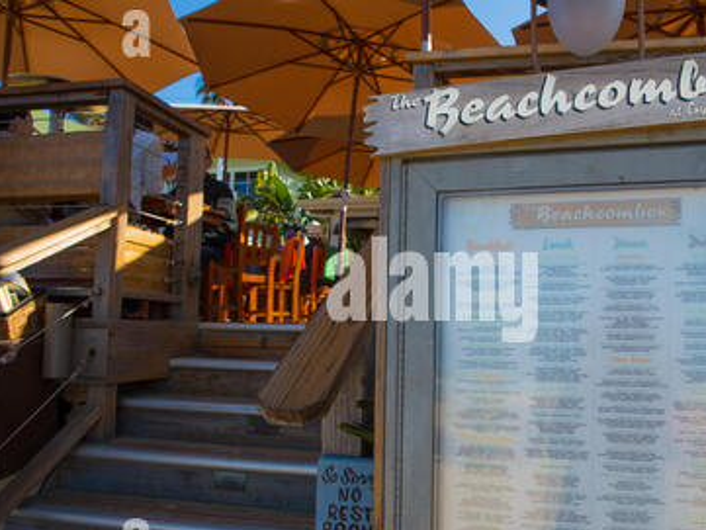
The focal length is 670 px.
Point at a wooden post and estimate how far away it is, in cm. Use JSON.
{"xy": [112, 243], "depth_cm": 300.0}
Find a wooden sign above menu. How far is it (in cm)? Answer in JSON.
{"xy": [585, 98], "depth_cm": 126.5}
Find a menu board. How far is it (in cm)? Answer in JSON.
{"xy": [607, 396], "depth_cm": 126.7}
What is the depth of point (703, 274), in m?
1.261
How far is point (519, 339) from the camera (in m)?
1.300
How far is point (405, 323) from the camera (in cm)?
132.4
